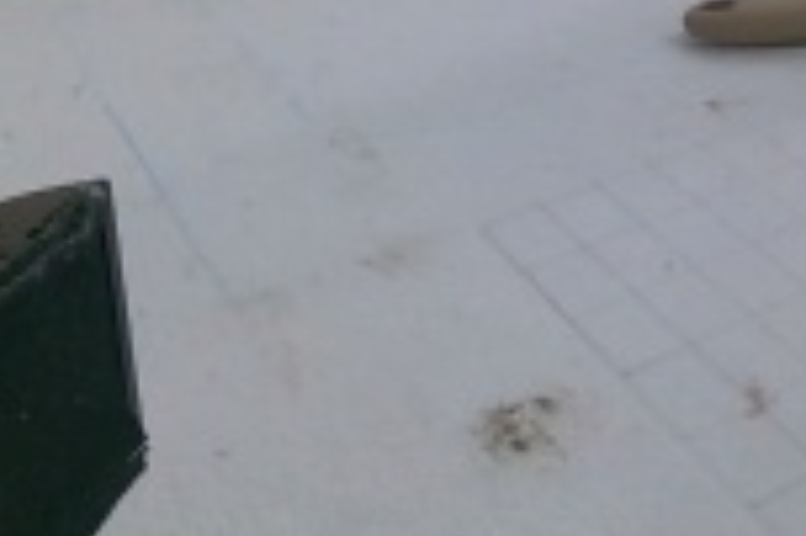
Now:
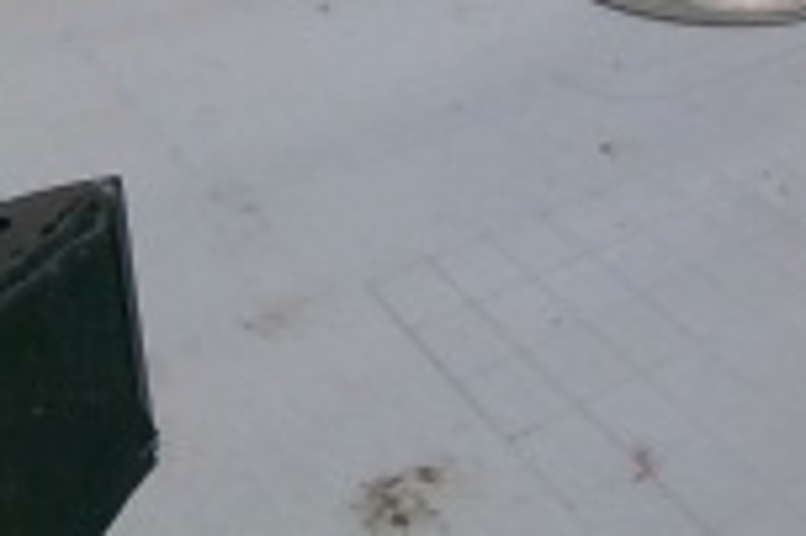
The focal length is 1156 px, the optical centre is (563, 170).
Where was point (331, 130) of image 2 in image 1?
[442, 83]
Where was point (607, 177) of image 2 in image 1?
[714, 132]
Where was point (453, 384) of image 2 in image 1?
[567, 322]
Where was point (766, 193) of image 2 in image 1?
out of view
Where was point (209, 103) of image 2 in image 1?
[324, 57]
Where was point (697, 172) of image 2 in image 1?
[804, 129]
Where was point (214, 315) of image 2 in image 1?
[335, 253]
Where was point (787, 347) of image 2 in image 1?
out of view
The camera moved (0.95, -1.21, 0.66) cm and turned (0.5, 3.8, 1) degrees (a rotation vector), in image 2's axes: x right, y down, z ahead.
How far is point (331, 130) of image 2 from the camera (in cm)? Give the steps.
Same point in image 1: (442, 83)
Lens distortion: small
Corrected for the turn = (442, 83) rotated by (-0.5, -3.8, -1) degrees = (363, 95)
Disparity in y = 95 − 130 = -35 px
Pixels from centre = 95 − 170 = -75 px
Depth = (focal length × move down − pixels from centre × move ahead) / disparity = (1156 × (-1.21) − (-75) × 0.66) / (-35) = (-1398.76 − (-49.5)) / (-35) = -1349.26 / (-35) = 38.6 cm
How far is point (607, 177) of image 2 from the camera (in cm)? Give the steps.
Same point in image 1: (714, 132)
Lens distortion: small
Corrected for the turn = (714, 132) rotated by (-0.5, -3.8, -1) degrees = (636, 140)
Disparity in y = 140 − 177 = -37 px
Pixels from centre = 140 − 170 = -30 px
Depth = (focal length × move down − pixels from centre × move ahead) / disparity = (1156 × (-1.21) − (-30) × 0.66) / (-37) = (-1398.76 − (-19.8)) / (-37) = -1378.96 / (-37) = 37.3 cm
